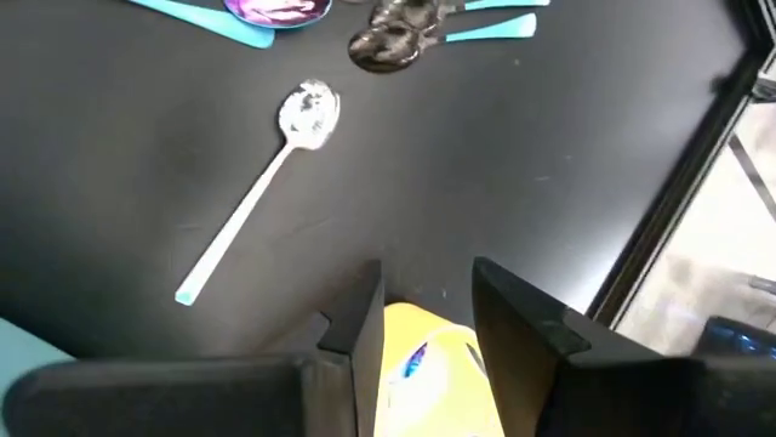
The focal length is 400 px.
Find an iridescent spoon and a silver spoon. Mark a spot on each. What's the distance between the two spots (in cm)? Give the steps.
Iridescent spoon: pixel (386, 46), depth ~ 28.9 cm
Silver spoon: pixel (308, 115), depth ~ 27.8 cm
Offset across the image ~ 7.7 cm
Depth offset = 28.9 - 27.8 = 1.1 cm
Total distance = sqrt(offset across the image**2 + depth offset**2) = sqrt(7.7**2 + 1.1**2) = 7.8 cm
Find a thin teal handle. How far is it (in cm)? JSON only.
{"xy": [220, 22], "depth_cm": 24.5}
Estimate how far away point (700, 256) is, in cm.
223.7
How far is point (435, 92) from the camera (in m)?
0.321
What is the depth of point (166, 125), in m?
0.244
